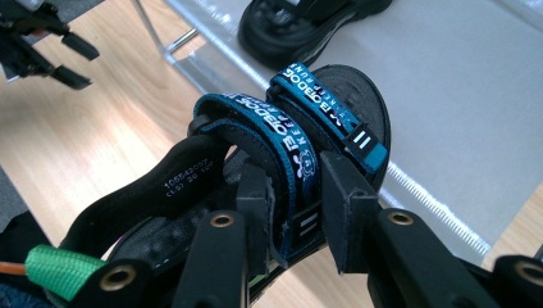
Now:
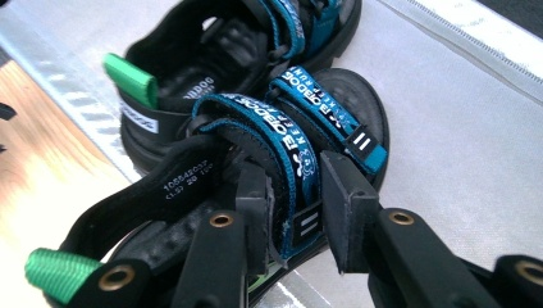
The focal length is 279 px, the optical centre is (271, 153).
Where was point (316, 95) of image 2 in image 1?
moved
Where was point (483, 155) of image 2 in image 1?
[507, 69]
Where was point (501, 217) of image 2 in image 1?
[520, 110]
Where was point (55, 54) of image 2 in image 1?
out of view
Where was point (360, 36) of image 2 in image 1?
out of view
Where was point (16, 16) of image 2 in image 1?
out of view
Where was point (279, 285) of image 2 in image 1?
hidden
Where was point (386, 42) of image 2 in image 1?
out of view
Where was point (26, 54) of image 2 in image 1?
out of view
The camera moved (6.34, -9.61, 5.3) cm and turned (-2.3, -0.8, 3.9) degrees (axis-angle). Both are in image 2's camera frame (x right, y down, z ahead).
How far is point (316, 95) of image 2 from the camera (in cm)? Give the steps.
Match in image 1: it moved, so can't triangulate
Depth ≈ 12.1 cm
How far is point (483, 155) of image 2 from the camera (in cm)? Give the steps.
Match in image 1: (507, 69)
Lens distortion: small
Without the rotation = (507, 69) rotated by (2.3, 0.8, -3.9) degrees = (510, 39)
Shift in y = 39 - 155 = -116 px
Pixels from centre = 39 - 153 = -114 px
Depth = (focal length · move down - pixels from centre · move ahead) / shift = (279 · (-9.61) - (-114) · 5.3) / (-116) = (-2681.19 - (-604.2)) / (-116) = -2076.99 / (-116) = 17.9 cm
